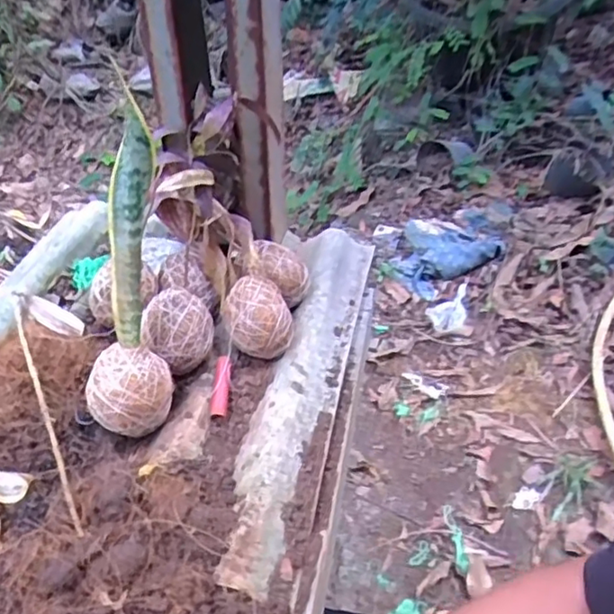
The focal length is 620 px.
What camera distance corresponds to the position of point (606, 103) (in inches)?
87.80

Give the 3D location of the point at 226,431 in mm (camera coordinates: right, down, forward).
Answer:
(-66, 103, 512)

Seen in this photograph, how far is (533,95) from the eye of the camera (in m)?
2.225

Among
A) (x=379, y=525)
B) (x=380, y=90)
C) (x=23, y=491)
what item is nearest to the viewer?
(x=23, y=491)

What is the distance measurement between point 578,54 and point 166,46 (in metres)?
2.500

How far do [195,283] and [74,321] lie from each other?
0.111 meters

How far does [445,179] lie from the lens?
2.101 m

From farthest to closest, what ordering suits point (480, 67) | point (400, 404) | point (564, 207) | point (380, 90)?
point (380, 90), point (480, 67), point (564, 207), point (400, 404)

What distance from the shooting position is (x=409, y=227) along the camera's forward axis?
1.911m

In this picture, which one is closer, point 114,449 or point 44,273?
point 114,449

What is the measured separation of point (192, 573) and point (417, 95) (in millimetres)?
2254

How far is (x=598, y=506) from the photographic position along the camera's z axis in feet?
4.006

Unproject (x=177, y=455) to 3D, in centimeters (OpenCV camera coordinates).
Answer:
(-10.0, 11.4, 48.0)

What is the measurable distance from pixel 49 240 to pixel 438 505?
2.952 ft

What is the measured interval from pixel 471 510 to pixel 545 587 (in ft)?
2.968

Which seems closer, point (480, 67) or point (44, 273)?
point (44, 273)

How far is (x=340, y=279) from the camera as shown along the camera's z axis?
2.163 ft

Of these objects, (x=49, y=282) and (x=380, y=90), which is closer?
(x=49, y=282)

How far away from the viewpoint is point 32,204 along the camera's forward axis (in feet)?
8.802

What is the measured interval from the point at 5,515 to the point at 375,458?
99.0 centimetres

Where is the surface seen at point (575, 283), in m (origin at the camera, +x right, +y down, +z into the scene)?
(0.729, -0.065, 1.688)

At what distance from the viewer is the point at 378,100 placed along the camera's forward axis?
8.360 feet

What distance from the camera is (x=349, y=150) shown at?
2.554m
